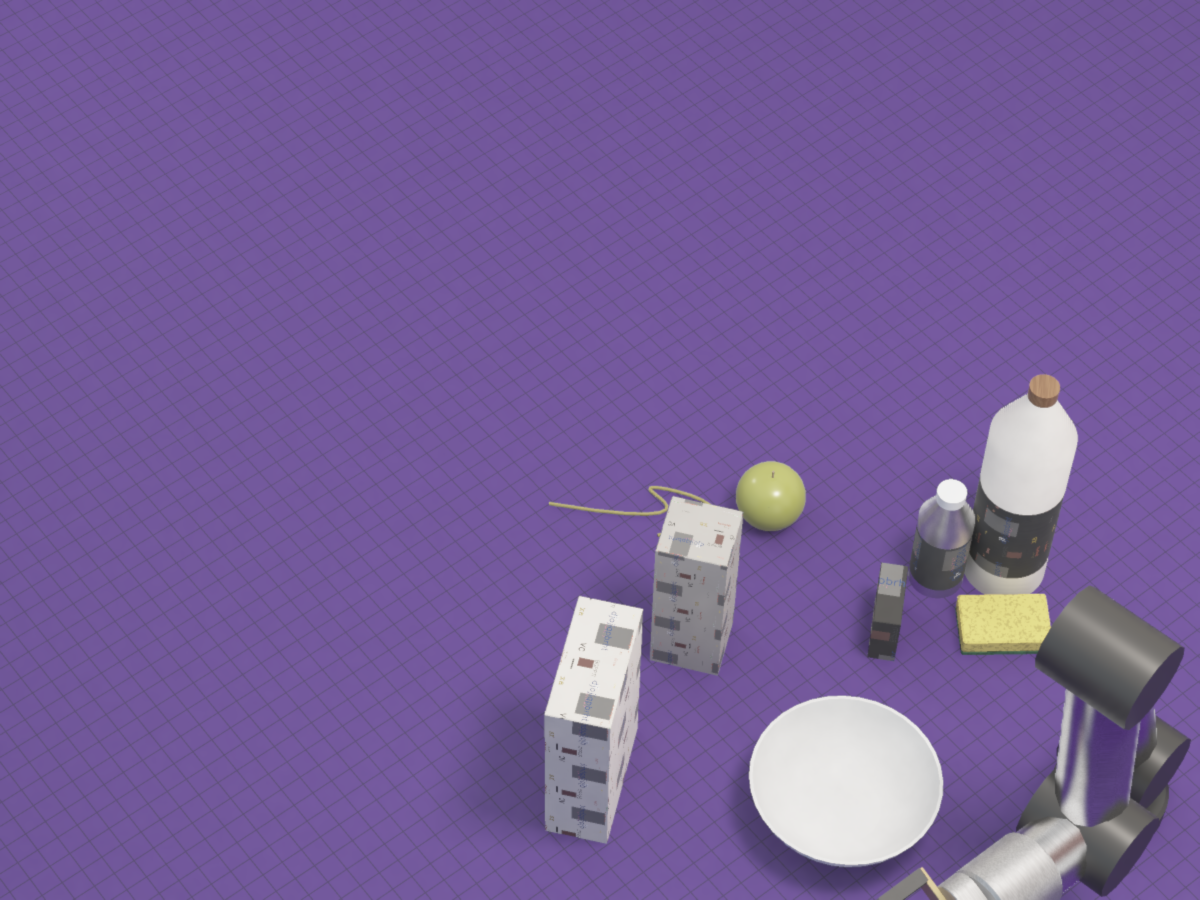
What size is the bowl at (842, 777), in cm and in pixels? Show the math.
Real span: about 18.4 cm
Opposite edges: (780, 715), (911, 845)
Span in pixels = sqrt((911 - 780)^2 + (845 - 715)^2) = 185 px
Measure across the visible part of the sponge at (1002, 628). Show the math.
Real span: about 6.6 cm
Opposite edges: (1002, 594), (1003, 654)
Span in pixels = sqrt((1003 - 1002)^2 + (654 - 594)^2) = 60 px
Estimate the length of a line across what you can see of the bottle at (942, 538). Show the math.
Real span: about 5.7 cm
Opposite edges: (915, 533), (969, 544)
Span in pixels = sqrt((969 - 915)^2 + (544 - 533)^2) = 55 px
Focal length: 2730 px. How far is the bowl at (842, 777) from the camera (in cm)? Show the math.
Distance = focal length * real span / span in pixels = 2730 * 18.4 / 185 = 271.5 cm
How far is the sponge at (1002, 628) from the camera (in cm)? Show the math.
Distance = focal length * real span / span in pixels = 2730 * 6.6 / 60 = 300.3 cm
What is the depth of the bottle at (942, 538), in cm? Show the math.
Distance = focal length * real span / span in pixels = 2730 * 5.7 / 55 = 282.9 cm
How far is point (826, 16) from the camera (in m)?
3.44
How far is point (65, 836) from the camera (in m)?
2.72
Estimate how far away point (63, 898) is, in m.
2.68
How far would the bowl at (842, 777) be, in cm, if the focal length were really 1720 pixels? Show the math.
Distance = focal length * real span / span in pixels = 1720 * 18.4 / 185 = 171.1 cm
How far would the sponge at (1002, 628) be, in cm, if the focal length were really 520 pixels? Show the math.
Distance = focal length * real span / span in pixels = 520 * 6.6 / 60 = 57.2 cm
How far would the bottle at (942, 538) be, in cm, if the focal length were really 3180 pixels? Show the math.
Distance = focal length * real span / span in pixels = 3180 * 5.7 / 55 = 329.6 cm
